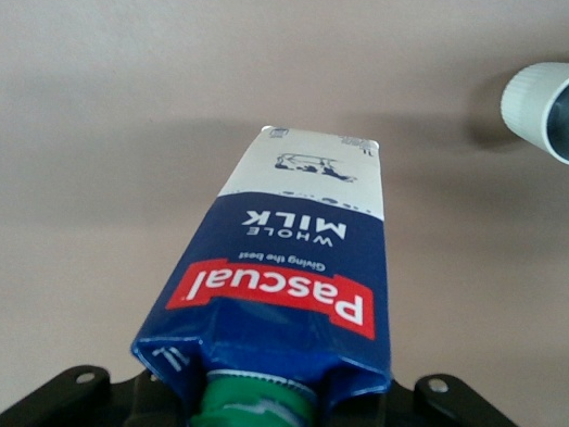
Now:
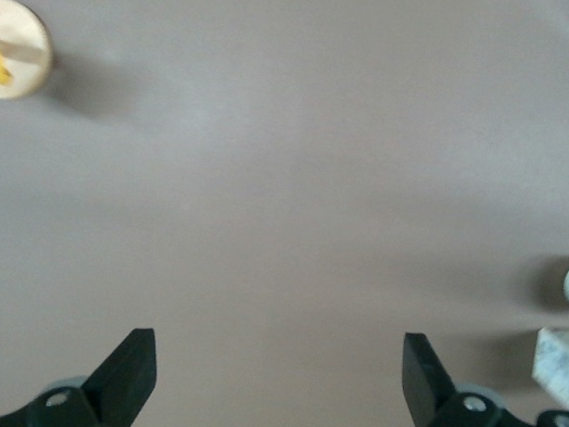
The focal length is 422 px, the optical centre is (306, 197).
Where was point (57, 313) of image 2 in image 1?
out of view
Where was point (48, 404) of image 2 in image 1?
on the gripper
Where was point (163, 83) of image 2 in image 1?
out of view
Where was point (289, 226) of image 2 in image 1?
[126, 97]
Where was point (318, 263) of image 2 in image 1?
[175, 138]
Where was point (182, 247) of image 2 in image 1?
[10, 147]
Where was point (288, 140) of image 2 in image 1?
out of view
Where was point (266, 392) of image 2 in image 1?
hidden
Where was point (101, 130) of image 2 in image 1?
out of view
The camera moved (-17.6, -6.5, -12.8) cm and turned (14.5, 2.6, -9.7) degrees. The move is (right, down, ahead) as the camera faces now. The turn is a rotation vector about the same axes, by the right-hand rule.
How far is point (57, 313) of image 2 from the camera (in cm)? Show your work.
In image 1: out of view, so can't triangulate
Depth by eye ~ 60.0 cm
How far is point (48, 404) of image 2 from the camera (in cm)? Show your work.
In image 1: it moves with the camera, so can't triangulate
Depth by eye ~ 10.4 cm
